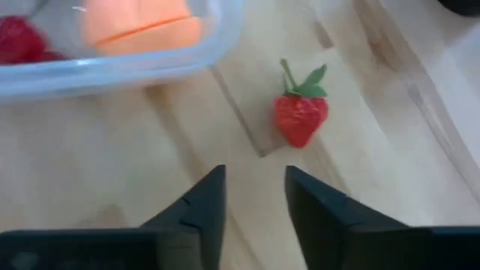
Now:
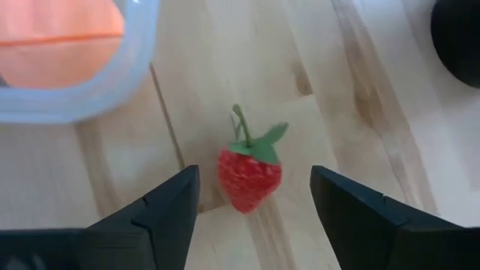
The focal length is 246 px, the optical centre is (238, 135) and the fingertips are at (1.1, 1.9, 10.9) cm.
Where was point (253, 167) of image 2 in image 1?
[307, 103]
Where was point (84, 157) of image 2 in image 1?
[164, 126]
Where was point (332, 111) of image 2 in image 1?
[352, 57]
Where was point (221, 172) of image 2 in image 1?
[280, 114]
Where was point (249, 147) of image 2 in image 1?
[297, 91]
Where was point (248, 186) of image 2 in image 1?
[304, 120]
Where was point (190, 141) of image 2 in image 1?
[244, 100]
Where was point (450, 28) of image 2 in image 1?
out of view
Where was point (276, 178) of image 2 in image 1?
[325, 110]
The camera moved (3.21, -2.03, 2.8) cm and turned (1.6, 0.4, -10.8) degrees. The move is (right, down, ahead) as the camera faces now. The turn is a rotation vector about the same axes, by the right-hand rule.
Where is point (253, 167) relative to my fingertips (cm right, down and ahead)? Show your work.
Same point in image 1: (307, 103)
Lens distortion: small
Without the rotation = (307, 103) rotated by (-1.6, -0.4, 10.8) degrees = (309, 123)
Disparity in x = 309 - 253 = 56 px
Pixels from centre = 309 - 238 = 71 px
Depth = (focal length · move right - pixels from centre · move ahead) / disparity = (246 · 3.21 - 71 · 2.8) / 56 = (789.66 - 198.8) / 56 = 590.86 / 56 = 10.6 cm
Right of the camera = (x - centre x) · depth / focal length = (253 - 238) · 10.6 / 246 = 0.6 cm
Down from the camera = (y - centre y) · depth / focal length = (167 - 135) · 10.6 / 246 = 1.4 cm
From the fingertips = (right, down, depth) - fingertips = (0.6, 1.4, 10.6) - (1.1, 1.9, 10.9) = (-0.5, -0.5, -0.3) cm
If I closed now, would that point be between the fingertips? yes
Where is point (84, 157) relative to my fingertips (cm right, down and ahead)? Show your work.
Same point in image 1: (164, 126)
Lens distortion: small
Without the rotation = (164, 126) rotated by (-1.6, -0.4, 10.8) degrees = (165, 119)
Disparity in x = 165 - 84 = 81 px
Pixels from centre = 165 - 238 = -73 px
Depth = (focal length · move right - pixels from centre · move ahead) / disparity = (246 · 3.21 - (-73) · 2.8) / 81 = (789.66 - (-204.4)) / 81 = 994.06 / 81 = 12.3 cm
Right of the camera = (x - centre x) · depth / focal length = (84 - 238) · 12.3 / 246 = -7.7 cm
Down from the camera = (y - centre y) · depth / focal length = (157 - 135) · 12.3 / 246 = 1.1 cm
From the fingertips = (right, down, depth) - fingertips = (-7.7, 1.1, 12.3) - (1.1, 1.9, 10.9) = (-8.8, -0.8, 1.4) cm
If I closed now, would that point be between the fingertips? no
